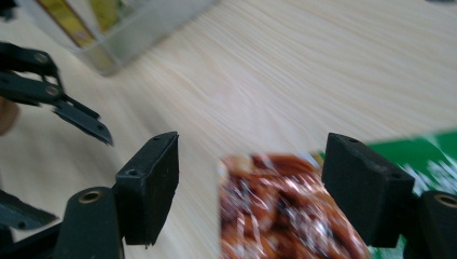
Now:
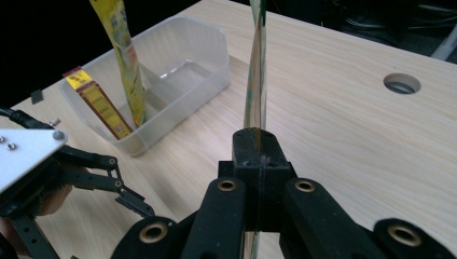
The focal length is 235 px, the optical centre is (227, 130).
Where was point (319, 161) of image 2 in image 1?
[319, 82]
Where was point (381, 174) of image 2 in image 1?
[395, 97]
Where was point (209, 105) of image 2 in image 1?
[196, 21]
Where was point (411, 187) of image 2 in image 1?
[432, 113]
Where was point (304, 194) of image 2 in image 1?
on the gripper
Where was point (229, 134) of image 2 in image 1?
[214, 52]
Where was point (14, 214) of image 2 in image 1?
out of view
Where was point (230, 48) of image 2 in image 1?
out of view
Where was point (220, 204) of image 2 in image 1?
on the gripper
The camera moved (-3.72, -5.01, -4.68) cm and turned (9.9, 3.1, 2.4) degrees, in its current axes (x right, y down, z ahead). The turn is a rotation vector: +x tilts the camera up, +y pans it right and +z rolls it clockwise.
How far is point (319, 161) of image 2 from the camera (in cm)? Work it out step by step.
Same point in image 1: (319, 82)
Lens distortion: small
Without the rotation = (319, 82) rotated by (-9.9, -3.1, -2.4) degrees = (302, 120)
Disparity in y = 120 - 161 = -41 px
Pixels from centre = 120 - 130 = -10 px
Depth = (focal length * move down - pixels from centre * move ahead) / disparity = (235 * (-5.01) - (-10) * (-4.68)) / (-41) = (-1177.35 - 46.8) / (-41) = -1224.15 / (-41) = 29.9 cm
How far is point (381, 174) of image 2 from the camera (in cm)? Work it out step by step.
Same point in image 1: (395, 97)
Lens distortion: small
Without the rotation = (395, 97) rotated by (-9.9, -3.1, -2.4) degrees = (374, 132)
Disparity in y = 132 - 174 = -42 px
Pixels from centre = 132 - 130 = 2 px
Depth = (focal length * move down - pixels from centre * move ahead) / disparity = (235 * (-5.01) - 2 * (-4.68)) / (-42) = (-1177.35 - (-9.36)) / (-42) = -1167.99 / (-42) = 27.8 cm
